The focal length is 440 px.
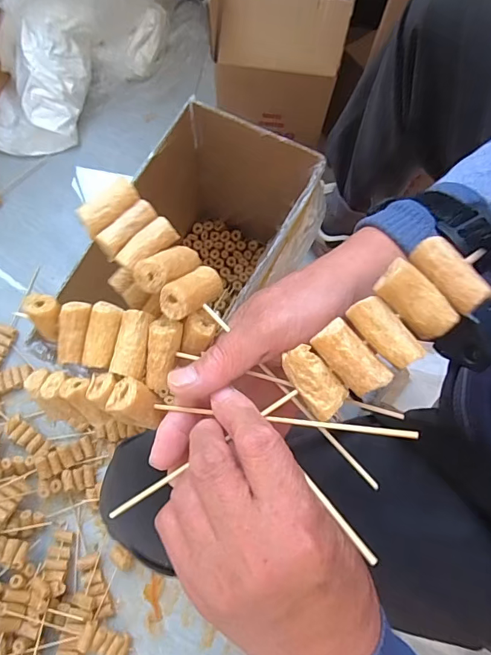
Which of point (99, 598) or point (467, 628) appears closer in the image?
point (467, 628)

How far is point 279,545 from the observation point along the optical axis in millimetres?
176

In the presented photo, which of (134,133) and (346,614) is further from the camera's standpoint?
(134,133)

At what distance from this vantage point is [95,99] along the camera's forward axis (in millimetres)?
908

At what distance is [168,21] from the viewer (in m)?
0.964

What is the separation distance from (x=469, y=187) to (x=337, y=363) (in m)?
0.148

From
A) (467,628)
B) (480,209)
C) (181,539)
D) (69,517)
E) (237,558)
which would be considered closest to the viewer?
(237,558)

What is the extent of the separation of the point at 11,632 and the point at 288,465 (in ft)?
2.315

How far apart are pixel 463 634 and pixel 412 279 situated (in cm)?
33.3

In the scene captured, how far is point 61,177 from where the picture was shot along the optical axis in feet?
2.889

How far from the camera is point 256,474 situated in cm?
19.1

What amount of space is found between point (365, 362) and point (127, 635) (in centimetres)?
72.6

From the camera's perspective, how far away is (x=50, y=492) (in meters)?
0.701

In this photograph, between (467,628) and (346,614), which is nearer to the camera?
(346,614)

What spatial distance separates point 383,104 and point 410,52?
0.227 ft

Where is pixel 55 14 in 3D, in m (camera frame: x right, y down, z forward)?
(-0.355, -0.580, 0.799)

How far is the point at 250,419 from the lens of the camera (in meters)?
0.209

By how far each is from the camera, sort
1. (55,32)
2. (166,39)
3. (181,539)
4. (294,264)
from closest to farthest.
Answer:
(181,539) < (294,264) < (55,32) < (166,39)

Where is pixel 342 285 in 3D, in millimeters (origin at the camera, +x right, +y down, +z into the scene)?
(50, -22, 236)

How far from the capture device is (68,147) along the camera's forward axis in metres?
0.893

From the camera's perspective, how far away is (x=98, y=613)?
680 millimetres

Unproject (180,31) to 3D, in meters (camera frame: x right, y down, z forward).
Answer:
(-0.143, -0.631, 0.940)

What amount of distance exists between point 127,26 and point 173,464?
97.2 centimetres
